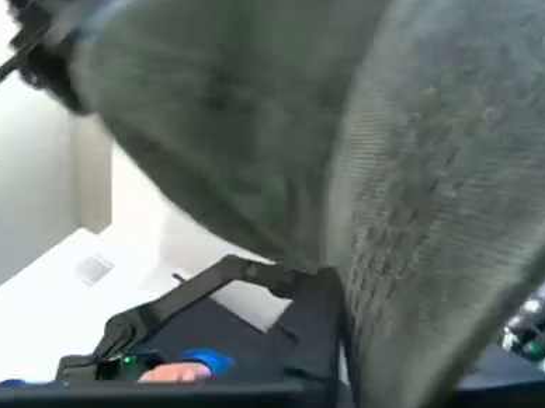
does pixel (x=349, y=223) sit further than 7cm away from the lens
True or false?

True.

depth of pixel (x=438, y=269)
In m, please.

0.069

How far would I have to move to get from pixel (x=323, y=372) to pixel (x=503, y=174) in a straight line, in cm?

3.8

